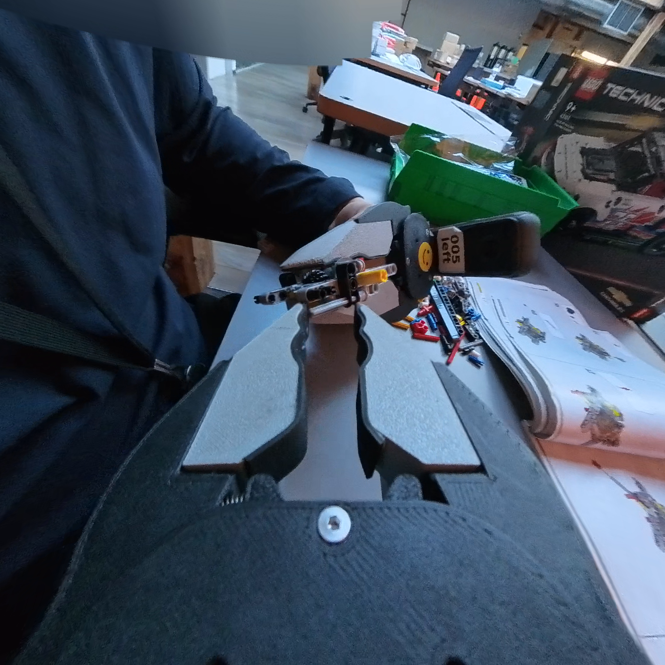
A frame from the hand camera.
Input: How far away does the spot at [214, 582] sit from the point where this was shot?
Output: The camera is 4.3 cm from the spot at [214, 582].
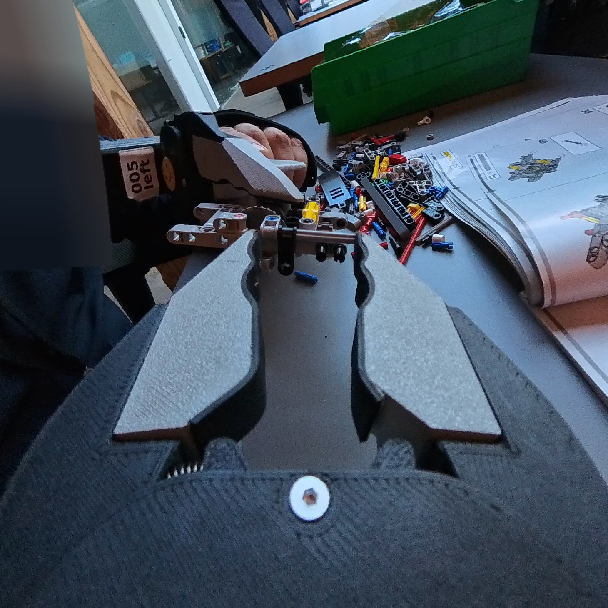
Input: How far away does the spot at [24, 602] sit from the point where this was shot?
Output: The camera is 4.5 cm from the spot at [24, 602].
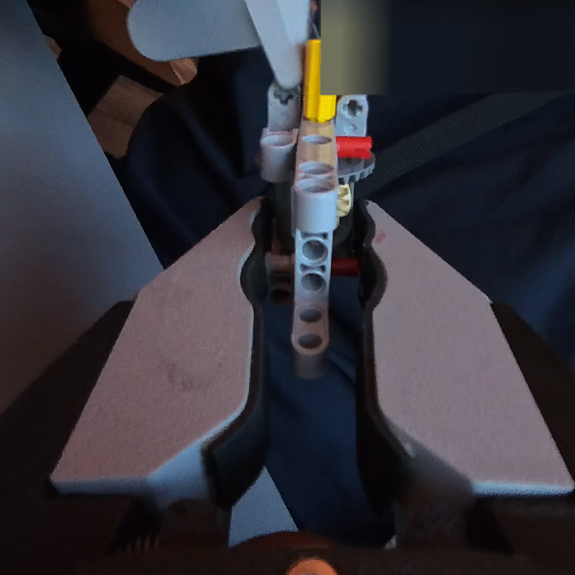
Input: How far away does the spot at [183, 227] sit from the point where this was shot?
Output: The camera is 26.9 cm from the spot at [183, 227].
